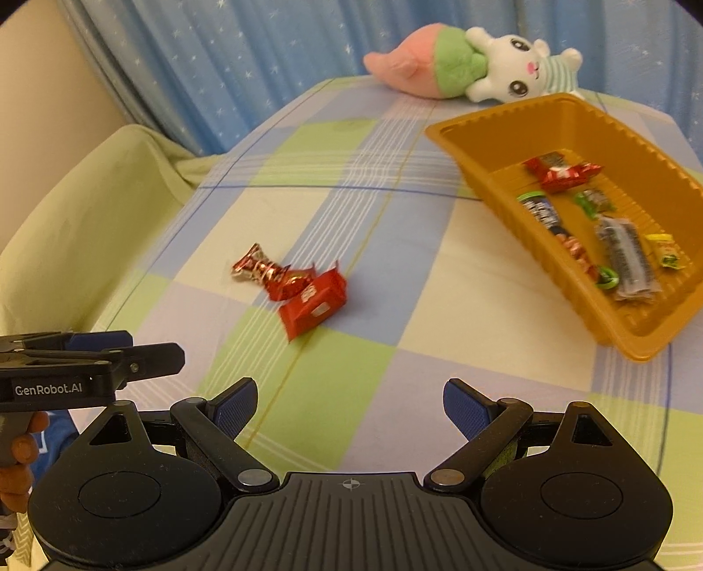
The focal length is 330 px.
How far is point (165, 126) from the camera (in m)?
1.06
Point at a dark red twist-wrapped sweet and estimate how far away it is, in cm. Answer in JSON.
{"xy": [318, 302], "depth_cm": 25.0}
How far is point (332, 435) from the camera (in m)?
0.21
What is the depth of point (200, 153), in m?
1.16
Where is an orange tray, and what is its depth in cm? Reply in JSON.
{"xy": [501, 133], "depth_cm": 28.6}
